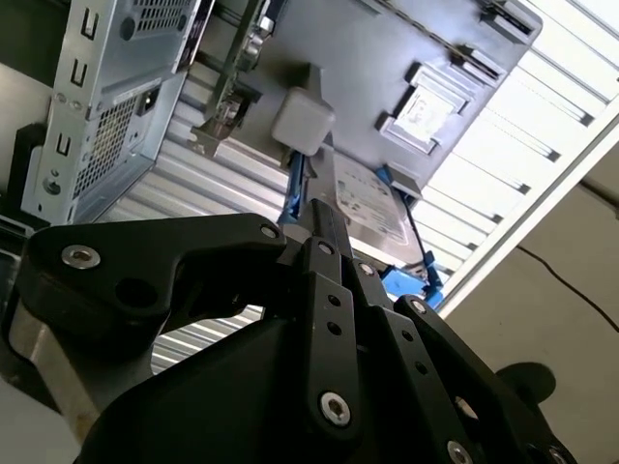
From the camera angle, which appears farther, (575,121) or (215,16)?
(575,121)

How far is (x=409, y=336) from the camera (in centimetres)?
9.4

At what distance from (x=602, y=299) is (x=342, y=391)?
6.142 feet

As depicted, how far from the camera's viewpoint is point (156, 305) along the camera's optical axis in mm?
69

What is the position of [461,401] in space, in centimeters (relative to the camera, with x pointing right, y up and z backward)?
(3.8, -4.2, -9.4)

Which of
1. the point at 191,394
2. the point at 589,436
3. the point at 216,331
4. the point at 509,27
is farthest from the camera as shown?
the point at 589,436

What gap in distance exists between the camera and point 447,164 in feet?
1.211

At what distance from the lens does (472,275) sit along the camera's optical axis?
441 mm

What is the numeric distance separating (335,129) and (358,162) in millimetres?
39

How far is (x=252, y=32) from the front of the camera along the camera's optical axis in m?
0.246

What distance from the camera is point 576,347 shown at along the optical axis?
5.465 ft

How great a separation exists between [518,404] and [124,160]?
32.7 centimetres

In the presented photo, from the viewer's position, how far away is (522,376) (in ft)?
5.778

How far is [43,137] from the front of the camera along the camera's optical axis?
0.192 meters

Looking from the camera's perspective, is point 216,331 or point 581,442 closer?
point 216,331

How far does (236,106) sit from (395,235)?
0.152 metres

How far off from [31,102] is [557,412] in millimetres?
2420

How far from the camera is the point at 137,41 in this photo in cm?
19.4

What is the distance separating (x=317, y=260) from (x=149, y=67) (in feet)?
0.627

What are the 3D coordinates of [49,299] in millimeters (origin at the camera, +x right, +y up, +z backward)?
(-44, -12, -65)

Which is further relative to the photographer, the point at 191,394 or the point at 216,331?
the point at 216,331

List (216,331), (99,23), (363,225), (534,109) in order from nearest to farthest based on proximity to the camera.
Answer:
1. (99,23)
2. (363,225)
3. (534,109)
4. (216,331)

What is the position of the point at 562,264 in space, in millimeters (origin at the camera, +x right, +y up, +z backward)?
(947, -124, -1415)
